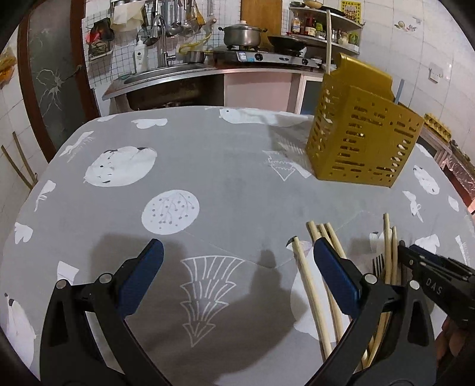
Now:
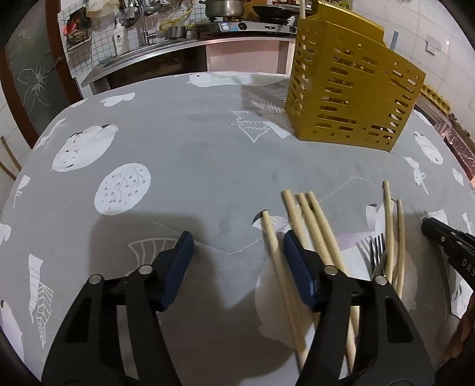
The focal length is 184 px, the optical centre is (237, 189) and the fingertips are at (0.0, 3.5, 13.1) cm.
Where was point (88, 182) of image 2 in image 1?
[132, 201]
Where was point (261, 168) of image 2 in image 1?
[291, 203]
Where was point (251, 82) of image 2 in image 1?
[276, 123]
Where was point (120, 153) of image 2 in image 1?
[163, 178]
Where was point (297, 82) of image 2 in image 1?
[318, 129]
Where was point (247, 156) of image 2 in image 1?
[279, 193]
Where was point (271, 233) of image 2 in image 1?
[301, 253]
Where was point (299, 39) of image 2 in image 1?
[324, 92]
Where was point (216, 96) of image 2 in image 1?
[247, 134]
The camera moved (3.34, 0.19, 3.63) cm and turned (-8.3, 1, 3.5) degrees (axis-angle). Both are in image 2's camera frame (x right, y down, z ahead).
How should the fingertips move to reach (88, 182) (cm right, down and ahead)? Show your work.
Match in image 1: (132, 201)
Lens distortion: too large to triangulate
Depth by eye ≈ 14.5 cm
Right of the camera ≈ -15.5 cm
Down from the camera ≈ -0.7 cm
From the fingertips = (right, down, depth) - fingertips = (-15.5, -0.7, 14.5) - (0.0, 3.5, 13.1) = (-15.5, -4.2, 1.4) cm
Would the fingertips close on that exact spot? no
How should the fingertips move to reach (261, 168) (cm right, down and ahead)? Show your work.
Match in image 1: (291, 203)
Lens distortion: small
Corrected for the turn = (291, 203) rotated by (8.3, -1, -3.5) degrees = (288, 173)
Shift in x = 288 - 261 = 27 px
Pixels from centre = 288 - 237 = 51 px
Depth = (focal length × move right - pixels from centre × move ahead) / shift = (184 × 3.34 - 51 × 3.63) / 27 = (614.56 - 185.13) / 27 = 429.43 / 27 = 15.9 cm
Right of the camera = (x - centre x) × depth / focal length = (261 - 237) × 15.9 / 184 = 2.1 cm
Down from the camera = (y - centre y) × depth / focal length = (168 - 189) × 15.9 / 184 = -1.8 cm
From the fingertips = (right, down, depth) - fingertips = (2.1, -1.8, 15.9) - (0.0, 3.5, 13.1) = (2.1, -5.3, 2.8) cm
Would the fingertips close on that exact spot? no
